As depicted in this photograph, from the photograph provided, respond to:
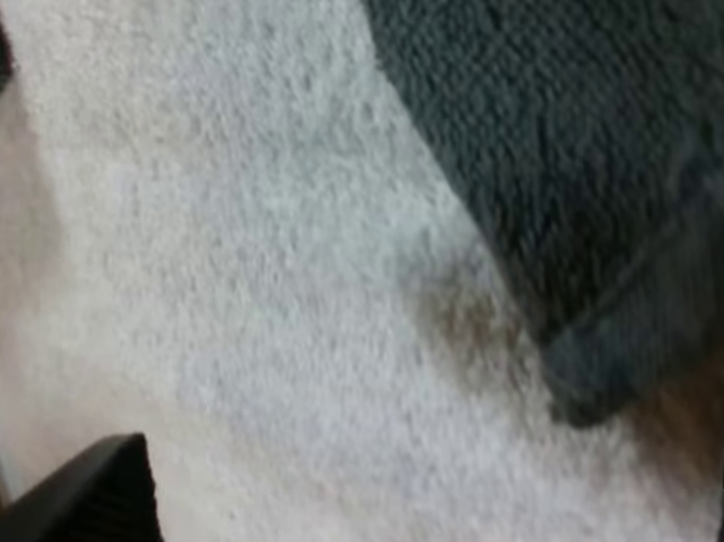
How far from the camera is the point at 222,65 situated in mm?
192

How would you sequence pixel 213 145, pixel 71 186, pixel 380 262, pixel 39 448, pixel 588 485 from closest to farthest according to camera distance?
pixel 588 485 → pixel 380 262 → pixel 213 145 → pixel 71 186 → pixel 39 448

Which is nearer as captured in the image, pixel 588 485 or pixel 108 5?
pixel 588 485

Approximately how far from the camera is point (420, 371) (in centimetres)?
16.5

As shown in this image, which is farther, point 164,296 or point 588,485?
point 164,296

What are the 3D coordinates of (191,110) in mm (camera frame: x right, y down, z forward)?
(-38, -36, 207)

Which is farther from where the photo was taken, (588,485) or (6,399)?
(6,399)

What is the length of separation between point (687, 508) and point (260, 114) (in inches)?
4.39

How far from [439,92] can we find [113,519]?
8.2 centimetres

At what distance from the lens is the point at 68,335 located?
0.318 metres

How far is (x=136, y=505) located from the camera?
0.100 m

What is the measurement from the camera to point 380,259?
0.166 m

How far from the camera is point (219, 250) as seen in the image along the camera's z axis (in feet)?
0.704

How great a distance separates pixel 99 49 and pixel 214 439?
107mm

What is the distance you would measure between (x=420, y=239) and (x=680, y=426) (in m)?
0.055

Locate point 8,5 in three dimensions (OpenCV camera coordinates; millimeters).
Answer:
(-106, -80, 278)

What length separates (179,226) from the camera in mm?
227

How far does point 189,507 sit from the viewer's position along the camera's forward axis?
0.902ft

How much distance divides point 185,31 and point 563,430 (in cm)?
12.1

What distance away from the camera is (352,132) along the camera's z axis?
0.539 ft

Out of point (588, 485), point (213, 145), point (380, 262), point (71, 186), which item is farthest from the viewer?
point (71, 186)

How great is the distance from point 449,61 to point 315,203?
0.049 metres

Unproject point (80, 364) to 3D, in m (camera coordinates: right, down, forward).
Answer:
(-0.097, 0.032, 0.317)
